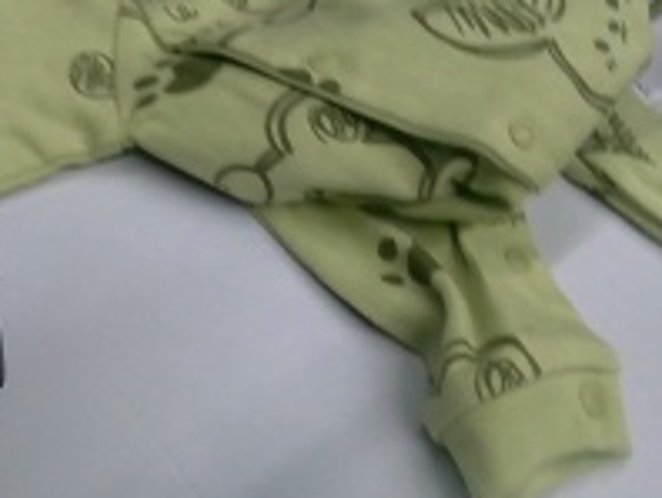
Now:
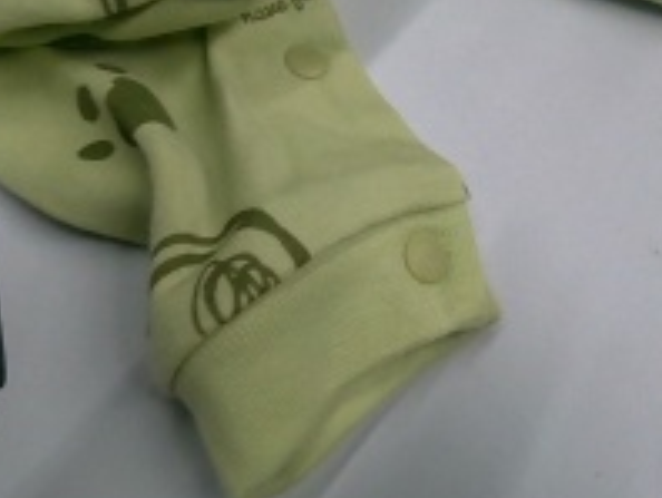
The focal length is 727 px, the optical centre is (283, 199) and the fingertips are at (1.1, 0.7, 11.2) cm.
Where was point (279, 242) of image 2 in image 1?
[526, 359]
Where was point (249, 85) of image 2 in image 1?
[489, 264]
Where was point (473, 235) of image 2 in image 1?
[620, 394]
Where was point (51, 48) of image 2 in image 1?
[360, 208]
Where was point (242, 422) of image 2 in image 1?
[497, 457]
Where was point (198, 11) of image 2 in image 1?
[465, 211]
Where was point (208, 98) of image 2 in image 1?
[463, 265]
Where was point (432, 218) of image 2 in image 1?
[598, 376]
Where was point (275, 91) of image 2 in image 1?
[502, 273]
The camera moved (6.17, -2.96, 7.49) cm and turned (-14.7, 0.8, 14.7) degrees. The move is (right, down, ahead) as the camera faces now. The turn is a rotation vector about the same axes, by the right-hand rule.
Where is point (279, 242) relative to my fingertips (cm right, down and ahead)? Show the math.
Match in image 1: (526, 359)
Lens distortion: small
Without the rotation = (526, 359) rotated by (14.7, -0.8, -14.7) degrees = (520, 108)
Shift in x = 520 - 279 = 241 px
Pixels from centre = 520 - 283 = 237 px
Depth = (focal length * move right - pixels from centre * move ahead) / shift = (727 * 6.17 - 237 * 7.49) / 241 = (4485.59 - 1775.13) / 241 = 2710.46 / 241 = 11.2 cm
Right of the camera = (x - centre x) * depth / focal length = (279 - 283) * 11.2 / 727 = -0.1 cm
Down from the camera = (y - centre y) * depth / focal length = (242 - 199) * 11.2 / 727 = 0.7 cm
Offset = (right, down, depth) - fingertips = (-0.1, 0.7, 11.2) - (1.1, 0.7, 11.2) = (-1.2, 0.0, 0.0) cm
Would the fingertips close on that exact spot? yes
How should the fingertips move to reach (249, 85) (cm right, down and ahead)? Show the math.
Match in image 1: (489, 264)
Lens distortion: small
Without the rotation = (489, 264) rotated by (14.7, -0.8, -14.7) degrees = (468, 24)
Shift in x = 468 - 249 = 219 px
Pixels from centre = 468 - 283 = 185 px
Depth = (focal length * move right - pixels from centre * move ahead) / shift = (727 * 6.17 - 185 * 7.49) / 219 = (4485.59 - 1385.65) / 219 = 3099.94 / 219 = 14.2 cm
Right of the camera = (x - centre x) * depth / focal length = (249 - 283) * 14.2 / 727 = -0.7 cm
Down from the camera = (y - centre y) * depth / focal length = (85 - 199) * 14.2 / 727 = -2.2 cm
Offset = (right, down, depth) - fingertips = (-0.7, -2.2, 14.2) - (1.1, 0.7, 11.2) = (-1.8, -2.9, 3.0) cm
Would the fingertips close on that exact spot? no
